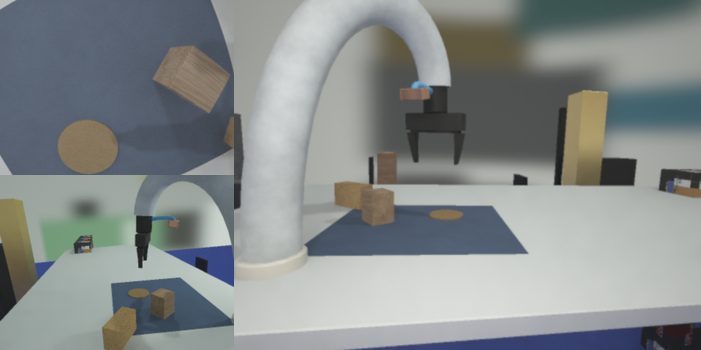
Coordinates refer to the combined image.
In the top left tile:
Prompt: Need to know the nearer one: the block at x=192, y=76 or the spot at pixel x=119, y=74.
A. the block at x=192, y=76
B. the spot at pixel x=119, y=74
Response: A.

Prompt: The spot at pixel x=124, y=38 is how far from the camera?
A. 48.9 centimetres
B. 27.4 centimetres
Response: B.

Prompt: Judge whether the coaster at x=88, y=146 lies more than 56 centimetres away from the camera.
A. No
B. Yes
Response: A.

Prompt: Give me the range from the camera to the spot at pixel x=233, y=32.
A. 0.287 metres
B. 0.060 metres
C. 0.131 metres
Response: A.

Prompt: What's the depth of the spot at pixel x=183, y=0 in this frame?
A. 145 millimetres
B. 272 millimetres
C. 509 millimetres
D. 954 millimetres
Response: B.

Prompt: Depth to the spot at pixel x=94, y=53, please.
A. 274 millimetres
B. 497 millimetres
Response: A.

